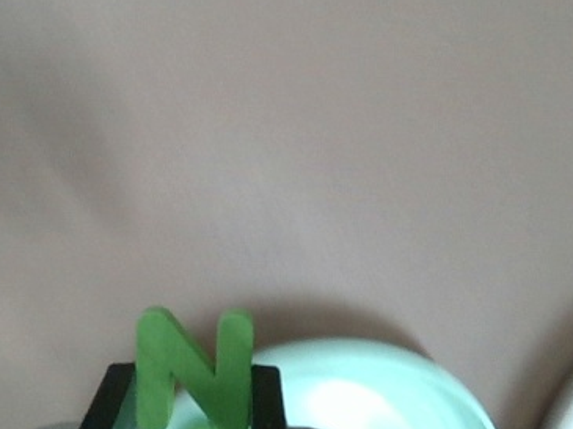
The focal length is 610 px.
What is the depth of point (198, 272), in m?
0.26
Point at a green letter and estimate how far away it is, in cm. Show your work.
Pixel: (168, 355)
Endpoints: (137, 369), (250, 373)
Apparent size = sqrt((250 - 137)^2 + (373 - 369)^2) = 113 px
Real size ≈ 2.7 cm
Distance from the camera = focal length * real size / apparent size = 610 * 2.7 / 113 = 14.6 cm
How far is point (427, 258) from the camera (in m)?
0.28
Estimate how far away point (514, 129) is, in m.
0.27
